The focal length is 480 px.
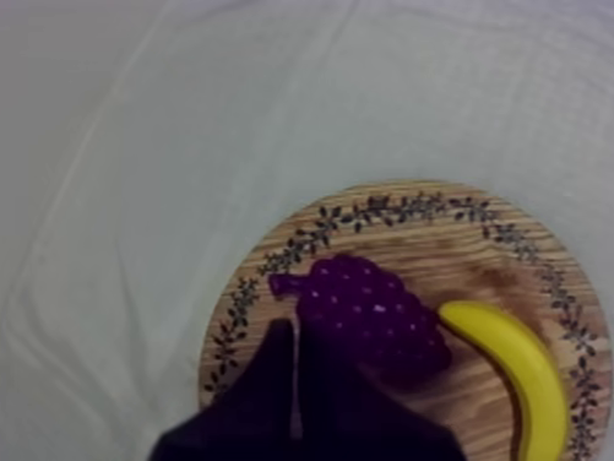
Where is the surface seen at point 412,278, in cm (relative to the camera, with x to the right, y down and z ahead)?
(8.0, 3.6, 35.2)

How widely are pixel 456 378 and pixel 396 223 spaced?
126 mm

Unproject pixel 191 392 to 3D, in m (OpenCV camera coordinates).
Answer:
(-0.098, 0.139, 0.381)

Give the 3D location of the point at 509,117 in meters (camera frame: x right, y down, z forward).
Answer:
(0.167, -0.093, 0.358)

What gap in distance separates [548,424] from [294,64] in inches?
14.27

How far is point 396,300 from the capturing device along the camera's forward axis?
308 millimetres

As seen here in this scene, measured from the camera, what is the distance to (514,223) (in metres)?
0.33

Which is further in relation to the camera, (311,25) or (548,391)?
(311,25)

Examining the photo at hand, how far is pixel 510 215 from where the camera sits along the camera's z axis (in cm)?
33.2

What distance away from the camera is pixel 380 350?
30.9 cm

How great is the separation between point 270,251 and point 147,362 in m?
0.15

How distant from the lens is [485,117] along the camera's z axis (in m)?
0.36

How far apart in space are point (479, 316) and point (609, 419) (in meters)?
0.15

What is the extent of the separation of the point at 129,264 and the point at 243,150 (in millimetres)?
149

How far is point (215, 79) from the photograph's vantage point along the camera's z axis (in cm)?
43.2

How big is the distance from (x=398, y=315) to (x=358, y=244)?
7.4cm

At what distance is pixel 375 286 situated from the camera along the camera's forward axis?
0.31m

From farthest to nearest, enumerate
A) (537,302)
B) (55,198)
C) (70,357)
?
(55,198)
(70,357)
(537,302)

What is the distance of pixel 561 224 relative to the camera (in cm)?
33.2

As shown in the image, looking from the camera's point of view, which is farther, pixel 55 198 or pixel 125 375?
pixel 55 198

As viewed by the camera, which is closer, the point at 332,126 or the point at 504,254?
the point at 504,254

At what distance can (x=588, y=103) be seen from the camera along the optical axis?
342mm

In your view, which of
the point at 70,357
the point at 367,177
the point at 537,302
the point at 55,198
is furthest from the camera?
the point at 55,198
